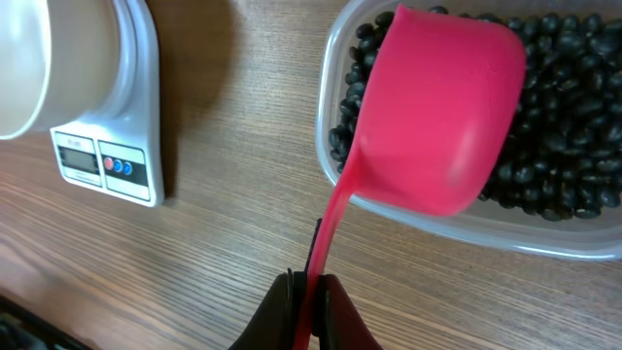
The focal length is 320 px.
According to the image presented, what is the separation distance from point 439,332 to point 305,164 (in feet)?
0.54

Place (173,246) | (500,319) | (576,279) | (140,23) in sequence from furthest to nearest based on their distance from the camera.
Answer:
1. (173,246)
2. (140,23)
3. (500,319)
4. (576,279)

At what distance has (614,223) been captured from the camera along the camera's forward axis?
0.447 ft

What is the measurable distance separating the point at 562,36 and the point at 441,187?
101mm

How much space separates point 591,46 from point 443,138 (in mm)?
96

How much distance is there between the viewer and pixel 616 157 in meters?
0.14

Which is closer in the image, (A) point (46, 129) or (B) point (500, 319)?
(B) point (500, 319)

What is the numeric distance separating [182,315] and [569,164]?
0.38 metres

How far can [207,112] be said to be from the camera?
0.29 meters

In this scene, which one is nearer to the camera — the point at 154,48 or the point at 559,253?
the point at 559,253

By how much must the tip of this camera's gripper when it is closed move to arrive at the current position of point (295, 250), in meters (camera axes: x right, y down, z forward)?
(-0.010, 0.032, 0.183)

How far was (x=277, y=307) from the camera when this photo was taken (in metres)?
0.07

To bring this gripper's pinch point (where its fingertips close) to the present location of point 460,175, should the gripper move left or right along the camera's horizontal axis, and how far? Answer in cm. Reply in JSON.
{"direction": "right", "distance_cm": 5.4}

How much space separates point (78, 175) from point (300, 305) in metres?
0.38

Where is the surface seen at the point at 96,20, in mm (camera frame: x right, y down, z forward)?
(-154, -112, 227)

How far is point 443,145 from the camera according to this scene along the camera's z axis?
0.11 m

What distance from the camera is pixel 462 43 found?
112 millimetres

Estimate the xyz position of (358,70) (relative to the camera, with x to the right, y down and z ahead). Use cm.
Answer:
(2.6, -5.4, 16.2)

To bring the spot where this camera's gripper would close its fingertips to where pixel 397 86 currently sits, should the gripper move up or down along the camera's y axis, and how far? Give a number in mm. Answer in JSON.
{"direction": "up", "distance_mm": 67}

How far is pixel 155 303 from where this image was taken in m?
0.37

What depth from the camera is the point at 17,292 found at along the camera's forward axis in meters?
0.51

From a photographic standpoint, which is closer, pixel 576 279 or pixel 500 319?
pixel 576 279

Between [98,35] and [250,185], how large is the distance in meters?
0.16

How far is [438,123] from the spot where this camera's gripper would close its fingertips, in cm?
7.1

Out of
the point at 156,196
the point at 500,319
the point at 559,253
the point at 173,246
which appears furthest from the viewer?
the point at 173,246

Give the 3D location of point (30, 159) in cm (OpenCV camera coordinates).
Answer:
(-37.2, -2.0, 41.9)

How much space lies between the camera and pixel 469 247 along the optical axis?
220 millimetres
